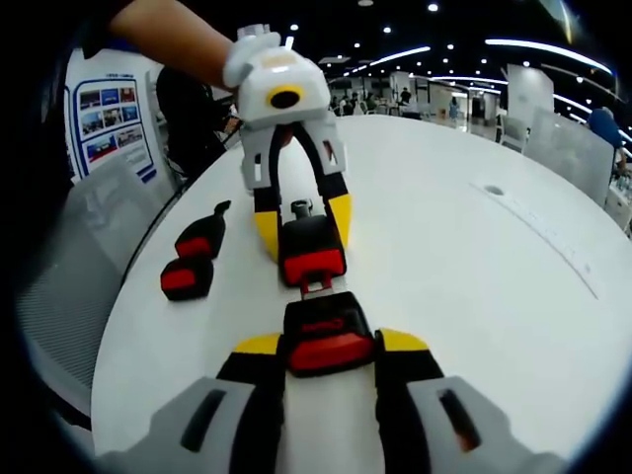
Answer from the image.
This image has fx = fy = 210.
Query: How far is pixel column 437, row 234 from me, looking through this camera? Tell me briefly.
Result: Relative to the camera, pixel column 437, row 234 sits at a depth of 7.7 inches.
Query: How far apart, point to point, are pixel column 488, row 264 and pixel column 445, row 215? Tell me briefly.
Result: The 3D distance between pixel column 488, row 264 and pixel column 445, row 215 comes to 3.4 inches.
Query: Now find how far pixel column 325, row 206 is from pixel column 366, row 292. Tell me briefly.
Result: The estimated distance from pixel column 325, row 206 to pixel column 366, row 292 is 3.3 inches.
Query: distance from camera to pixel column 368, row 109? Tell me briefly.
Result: Pixel column 368, row 109 is at a depth of 184.4 inches.
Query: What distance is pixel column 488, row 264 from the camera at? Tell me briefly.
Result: The distance between the lens and pixel column 488, row 264 is 5.9 inches.
